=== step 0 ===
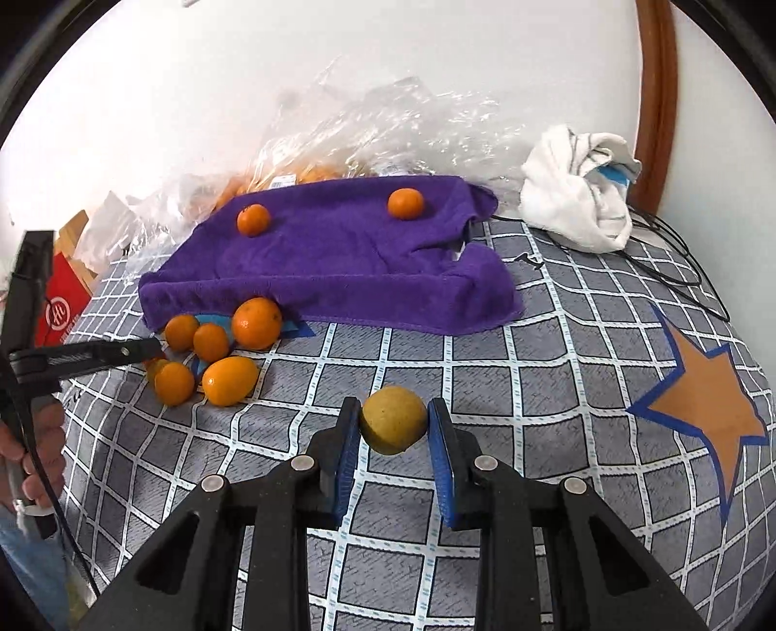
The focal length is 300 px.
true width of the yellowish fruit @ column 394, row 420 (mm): 28
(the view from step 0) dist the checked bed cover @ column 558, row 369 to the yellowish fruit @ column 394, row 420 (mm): 122
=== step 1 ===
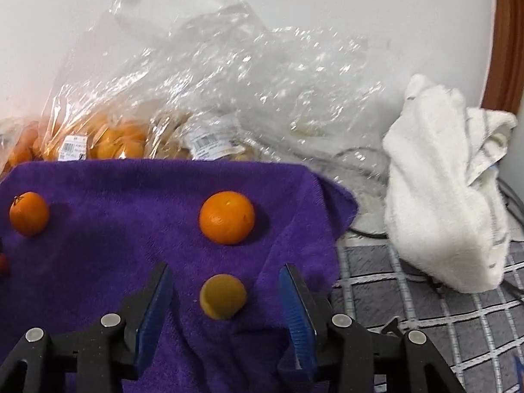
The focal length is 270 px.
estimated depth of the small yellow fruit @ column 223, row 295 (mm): 143
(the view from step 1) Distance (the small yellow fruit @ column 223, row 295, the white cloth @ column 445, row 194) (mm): 164
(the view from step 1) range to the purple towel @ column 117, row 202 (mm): 234
